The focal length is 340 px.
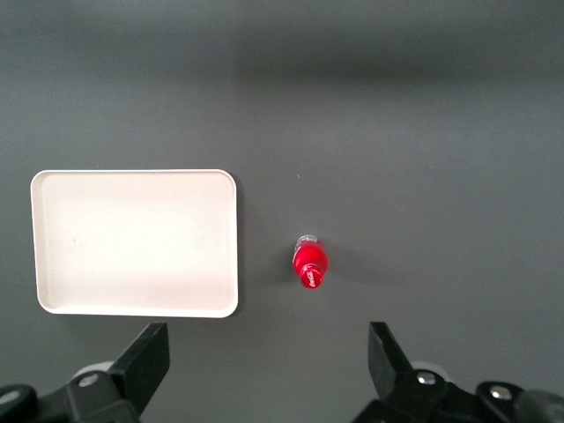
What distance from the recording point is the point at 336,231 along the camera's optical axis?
604 mm

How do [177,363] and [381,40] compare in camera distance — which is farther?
[177,363]

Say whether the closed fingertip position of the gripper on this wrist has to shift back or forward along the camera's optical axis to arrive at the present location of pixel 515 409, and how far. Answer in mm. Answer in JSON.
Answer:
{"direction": "back", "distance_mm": 73}

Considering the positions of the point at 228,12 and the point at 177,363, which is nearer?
the point at 228,12

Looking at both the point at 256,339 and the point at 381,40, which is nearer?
the point at 381,40

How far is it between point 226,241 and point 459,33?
1.768ft

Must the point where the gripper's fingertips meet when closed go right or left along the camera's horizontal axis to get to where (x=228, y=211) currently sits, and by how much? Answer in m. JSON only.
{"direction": "left", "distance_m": 0.093}

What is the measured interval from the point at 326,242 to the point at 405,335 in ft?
0.73

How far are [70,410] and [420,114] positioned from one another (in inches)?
24.16

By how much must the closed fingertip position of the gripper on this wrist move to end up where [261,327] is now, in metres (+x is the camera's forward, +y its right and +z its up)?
(0.469, -0.036, -0.159)

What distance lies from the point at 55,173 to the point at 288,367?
55.8cm

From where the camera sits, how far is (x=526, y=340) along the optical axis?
23.87 inches

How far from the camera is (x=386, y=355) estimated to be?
108mm

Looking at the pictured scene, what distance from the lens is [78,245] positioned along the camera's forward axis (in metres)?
0.62

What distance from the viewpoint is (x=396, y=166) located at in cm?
59.1

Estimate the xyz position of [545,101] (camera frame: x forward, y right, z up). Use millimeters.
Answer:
(572, 442, 187)

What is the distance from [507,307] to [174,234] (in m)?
0.61

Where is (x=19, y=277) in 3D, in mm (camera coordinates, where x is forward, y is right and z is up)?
(635, -503, -124)

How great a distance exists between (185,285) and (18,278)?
0.32m

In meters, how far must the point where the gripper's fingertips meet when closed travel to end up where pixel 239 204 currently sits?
0.46

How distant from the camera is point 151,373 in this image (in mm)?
125

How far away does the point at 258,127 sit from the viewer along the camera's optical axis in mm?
595

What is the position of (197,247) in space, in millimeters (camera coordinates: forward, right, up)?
(615, -160, -64)

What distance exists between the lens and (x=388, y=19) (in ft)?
1.88

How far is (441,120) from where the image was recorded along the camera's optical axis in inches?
22.90
